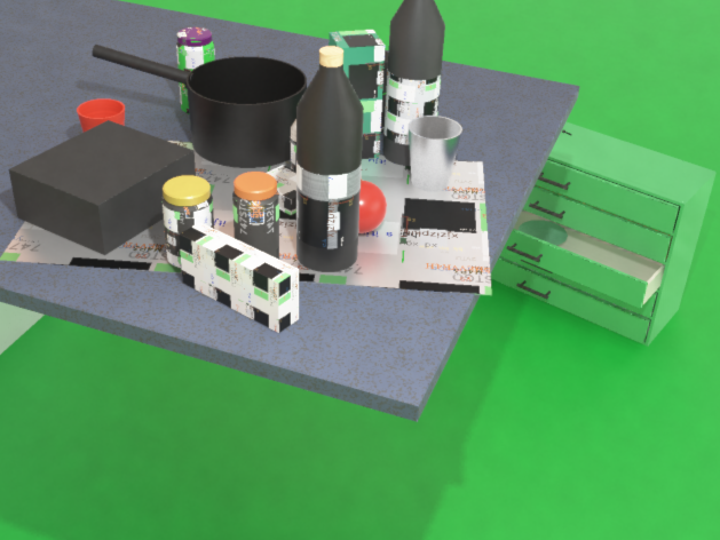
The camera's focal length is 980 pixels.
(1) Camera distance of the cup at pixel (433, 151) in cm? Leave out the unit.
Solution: 153
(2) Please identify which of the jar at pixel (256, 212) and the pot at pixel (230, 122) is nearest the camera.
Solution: jar
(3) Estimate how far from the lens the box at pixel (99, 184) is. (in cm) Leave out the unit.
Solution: 139
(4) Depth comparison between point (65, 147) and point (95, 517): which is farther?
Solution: point (95, 517)
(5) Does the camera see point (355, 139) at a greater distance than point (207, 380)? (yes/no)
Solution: No.
